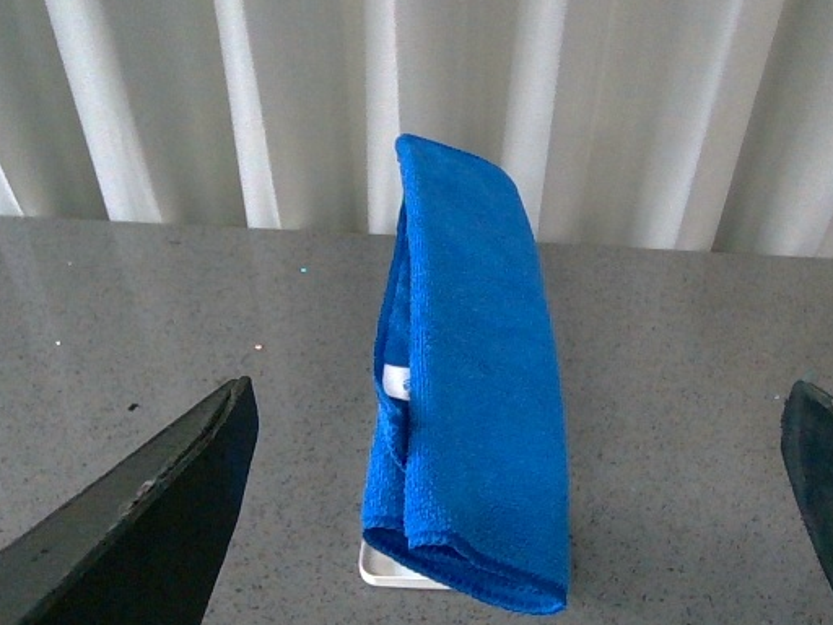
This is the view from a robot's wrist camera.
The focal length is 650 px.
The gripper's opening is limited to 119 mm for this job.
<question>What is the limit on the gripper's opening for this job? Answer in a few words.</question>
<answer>119 mm</answer>
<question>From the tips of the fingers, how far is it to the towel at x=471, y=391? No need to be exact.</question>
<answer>about 21 centimeters</answer>
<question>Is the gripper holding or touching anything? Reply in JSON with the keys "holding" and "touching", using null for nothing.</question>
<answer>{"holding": null, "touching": null}</answer>
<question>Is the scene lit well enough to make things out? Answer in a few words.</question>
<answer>Yes, it's well enough lit</answer>
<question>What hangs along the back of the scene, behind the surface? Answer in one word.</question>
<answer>Curtain</answer>
